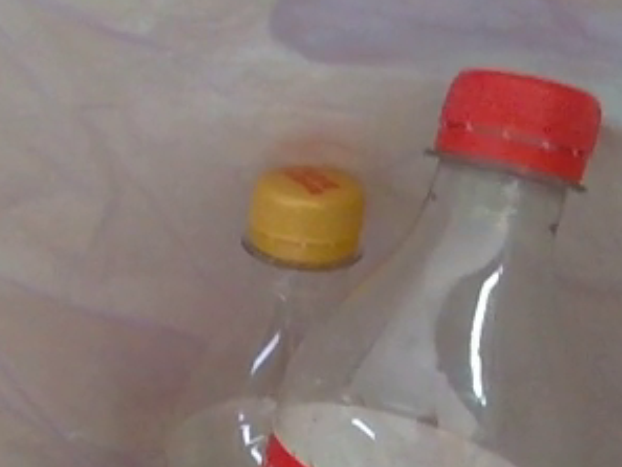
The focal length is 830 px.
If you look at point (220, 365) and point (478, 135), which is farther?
point (220, 365)

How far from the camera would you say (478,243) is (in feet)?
0.570

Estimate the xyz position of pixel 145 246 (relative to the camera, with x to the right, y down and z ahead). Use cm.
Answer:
(-4.9, 0.4, 24.0)

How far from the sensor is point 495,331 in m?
0.173

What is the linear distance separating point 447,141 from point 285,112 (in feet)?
0.146

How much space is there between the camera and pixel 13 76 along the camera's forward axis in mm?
178

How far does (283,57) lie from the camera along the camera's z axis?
0.187 m

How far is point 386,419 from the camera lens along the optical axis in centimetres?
16.5

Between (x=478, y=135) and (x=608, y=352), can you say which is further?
(x=608, y=352)

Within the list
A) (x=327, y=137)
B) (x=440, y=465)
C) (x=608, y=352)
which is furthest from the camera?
(x=608, y=352)

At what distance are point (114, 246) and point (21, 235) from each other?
2.9cm

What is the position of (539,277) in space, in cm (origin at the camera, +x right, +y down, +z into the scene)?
(4.6, 0.9, 17.8)

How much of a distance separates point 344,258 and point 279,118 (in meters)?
0.040

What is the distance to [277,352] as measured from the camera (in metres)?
0.224

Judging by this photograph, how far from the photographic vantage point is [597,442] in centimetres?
24.2

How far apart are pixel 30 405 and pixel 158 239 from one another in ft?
0.235

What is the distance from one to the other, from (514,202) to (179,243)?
10.6 cm

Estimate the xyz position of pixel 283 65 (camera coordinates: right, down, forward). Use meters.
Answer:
(-0.007, -0.038, 0.189)

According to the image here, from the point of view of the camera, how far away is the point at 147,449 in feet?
1.049

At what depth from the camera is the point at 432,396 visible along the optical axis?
0.168 m

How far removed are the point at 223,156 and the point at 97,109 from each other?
0.036 metres

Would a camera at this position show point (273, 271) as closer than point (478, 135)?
No

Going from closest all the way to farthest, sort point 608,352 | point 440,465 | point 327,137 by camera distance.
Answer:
point 440,465 → point 327,137 → point 608,352
